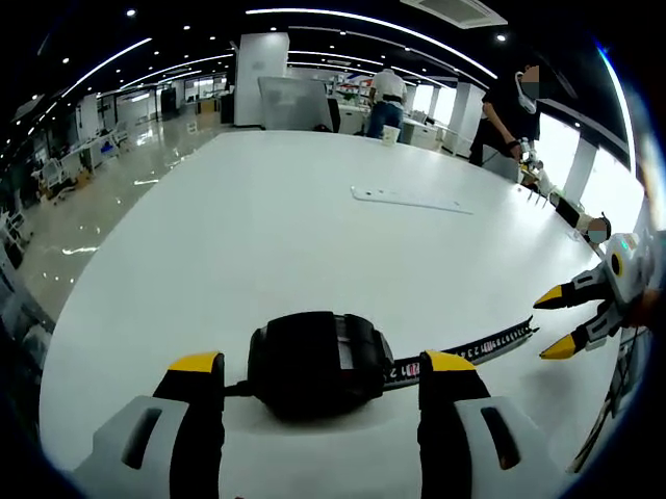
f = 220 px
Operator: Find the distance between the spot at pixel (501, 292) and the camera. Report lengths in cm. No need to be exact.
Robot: 25
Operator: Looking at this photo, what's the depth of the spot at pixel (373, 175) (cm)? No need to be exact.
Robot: 51
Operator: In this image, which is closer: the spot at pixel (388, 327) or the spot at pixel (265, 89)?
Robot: spot at pixel (388, 327)
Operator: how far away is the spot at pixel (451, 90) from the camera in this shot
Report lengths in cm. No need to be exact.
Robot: 408
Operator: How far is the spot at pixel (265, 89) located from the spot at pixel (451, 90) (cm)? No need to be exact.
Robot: 612
